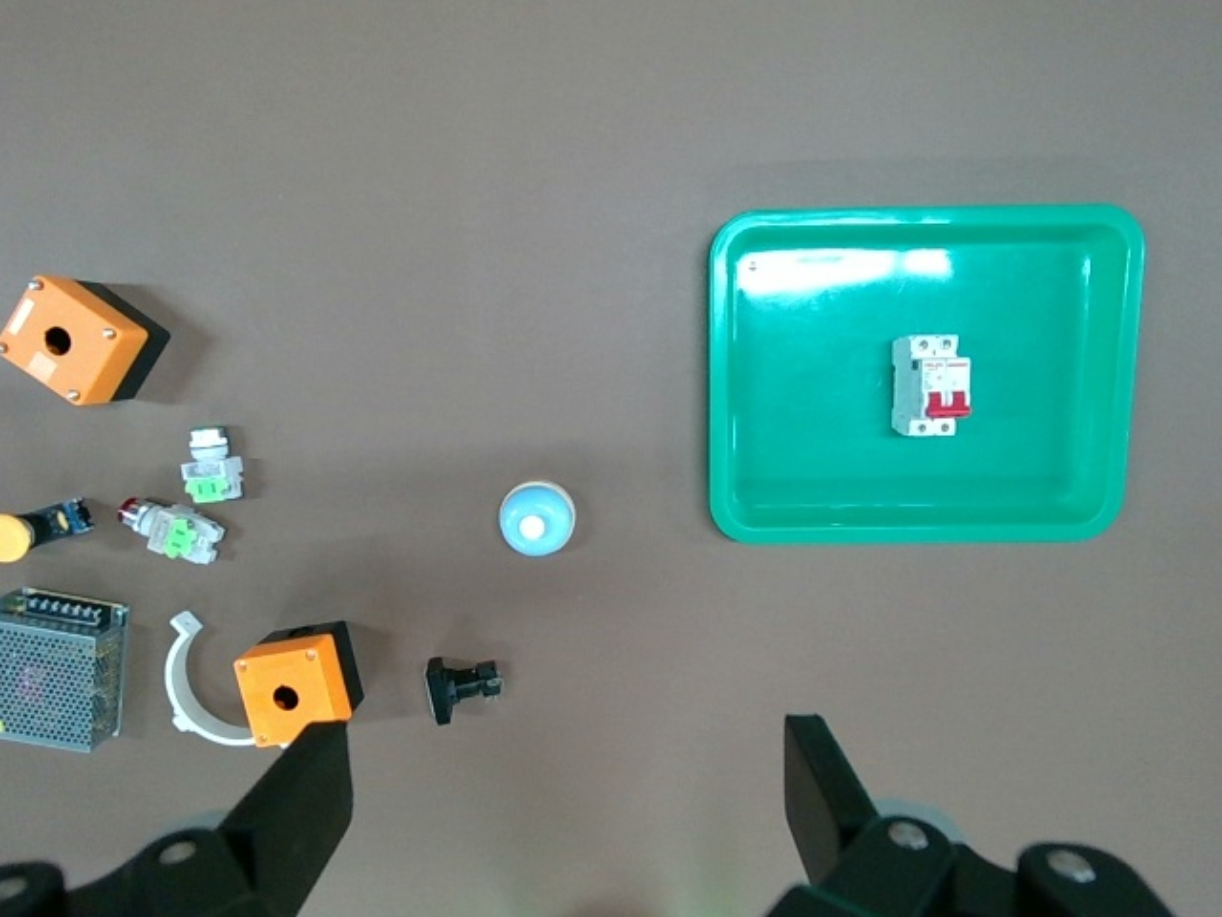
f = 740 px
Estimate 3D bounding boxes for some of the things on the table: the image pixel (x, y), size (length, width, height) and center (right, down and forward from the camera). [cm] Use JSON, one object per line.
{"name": "black plastic part", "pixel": [445, 686], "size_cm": [5.9, 4.7, 3.8], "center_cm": [-12.8, 20.1, 64.7]}

